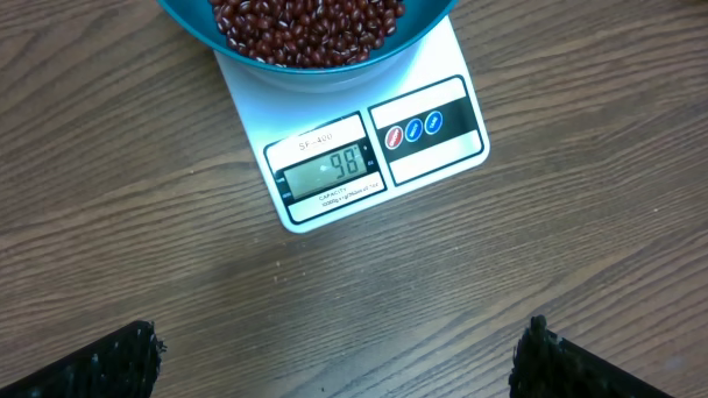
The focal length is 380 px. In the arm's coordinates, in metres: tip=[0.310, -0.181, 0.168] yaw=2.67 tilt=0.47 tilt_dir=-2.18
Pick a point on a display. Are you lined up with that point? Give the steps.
Display: pixel (320, 173)
Where the gripper would land: (324, 261)
Error right in the picture ≈ -0.004 m
Error up in the picture ≈ 0.060 m
Picture right, in the arm's axes = (cos(yaw), sin(yaw)) = (cos(2.67), sin(2.67)) = (-0.891, 0.454)
Picture up, in the arm's axes = (-sin(yaw), cos(yaw)) = (-0.454, -0.891)
Move = error right * picture right + error up * picture up = -0.004 * (-0.891, 0.454) + 0.060 * (-0.454, -0.891) = (-0.024, -0.055) m
Goal = tip + move = (0.310, -0.181) + (-0.024, -0.055) = (0.286, -0.236) m
Distance to move = sqrt((-0.024)^2 + (-0.055)^2) = 0.060 m
Lined up (within 0.02 m)? 0.060 >= 0.02, so no
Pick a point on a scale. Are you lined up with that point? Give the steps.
Scale: pixel (356, 144)
Where the gripper would land: (324, 261)
Error right in the picture ≈ 0.020 m
Error up in the picture ≈ 0.080 m
Picture right, in the arm's axes = (cos(yaw), sin(yaw)) = (cos(2.67), sin(2.67)) = (-0.891, 0.454)
Picture up, in the arm's axes = (-sin(yaw), cos(yaw)) = (-0.454, -0.891)
Move = error right * picture right + error up * picture up = 0.020 * (-0.891, 0.454) + 0.080 * (-0.454, -0.891) = (-0.054, -0.062) m
Goal = tip + move = (0.310, -0.181) + (-0.054, -0.062) = (0.256, -0.243) m
Distance to move = sqrt((-0.054)^2 + (-0.062)^2) = 0.082 m
Lined up (within 0.02 m)? 0.082 >= 0.02, so no
